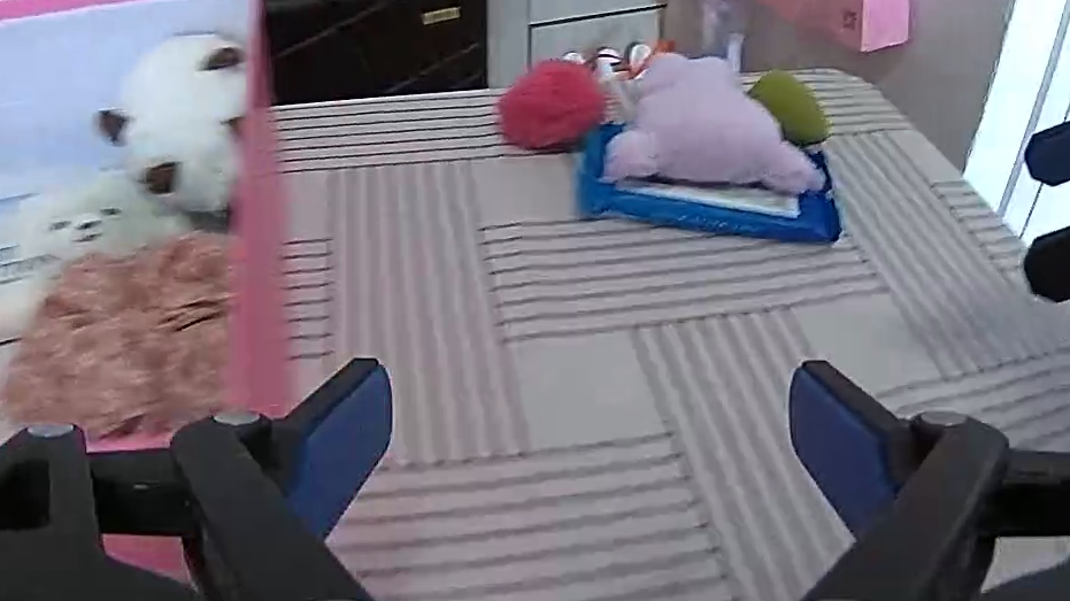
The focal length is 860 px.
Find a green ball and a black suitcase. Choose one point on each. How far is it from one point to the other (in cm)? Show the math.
Green ball: pixel (791, 108), depth ≈ 46.6 cm
Black suitcase: pixel (377, 20), depth ≈ 100.8 cm
Difference across the image ≈ 39.4 cm
Depth difference = 100.8 - 46.6 = 54.2 cm
Distance = sqrt(difference across the image^2 + depth difference^2) = sqrt(39.4^2 + 54.2^2) = 67.0 cm
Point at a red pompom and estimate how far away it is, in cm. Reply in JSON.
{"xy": [549, 108], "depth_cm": 44.9}
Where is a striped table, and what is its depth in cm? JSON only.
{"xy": [578, 295], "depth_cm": 37.4}
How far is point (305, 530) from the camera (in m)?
0.079
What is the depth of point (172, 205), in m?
0.369
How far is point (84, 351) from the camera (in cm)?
26.4
